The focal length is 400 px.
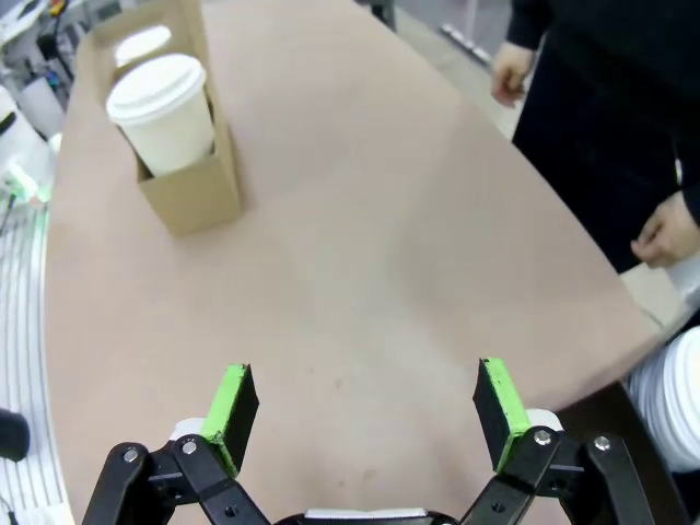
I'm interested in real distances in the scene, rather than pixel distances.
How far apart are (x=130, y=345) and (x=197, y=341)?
0.246 feet

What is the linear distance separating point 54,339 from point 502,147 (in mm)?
575

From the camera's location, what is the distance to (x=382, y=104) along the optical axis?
504mm

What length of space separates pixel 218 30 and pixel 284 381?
0.695 meters

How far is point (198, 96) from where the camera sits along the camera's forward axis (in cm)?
30.1

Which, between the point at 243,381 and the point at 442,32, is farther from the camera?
the point at 442,32

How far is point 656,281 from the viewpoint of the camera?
1.326 m

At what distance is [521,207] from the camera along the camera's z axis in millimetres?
408

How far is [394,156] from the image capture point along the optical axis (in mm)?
452

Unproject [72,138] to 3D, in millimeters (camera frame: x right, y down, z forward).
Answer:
(-462, -222, 529)

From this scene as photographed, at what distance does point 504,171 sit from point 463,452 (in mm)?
313

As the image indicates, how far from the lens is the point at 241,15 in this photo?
2.265 feet

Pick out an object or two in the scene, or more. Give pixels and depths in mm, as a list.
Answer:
- carrier (198, 191): 365 mm
- cup (162, 109): 273 mm

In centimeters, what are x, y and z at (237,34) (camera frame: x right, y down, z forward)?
(-21.0, -44.6, 64.3)

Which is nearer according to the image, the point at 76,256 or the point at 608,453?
the point at 608,453

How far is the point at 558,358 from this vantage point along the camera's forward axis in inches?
12.70

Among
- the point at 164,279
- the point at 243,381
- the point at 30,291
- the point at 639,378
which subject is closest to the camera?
the point at 243,381

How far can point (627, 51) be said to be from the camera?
0.971 feet
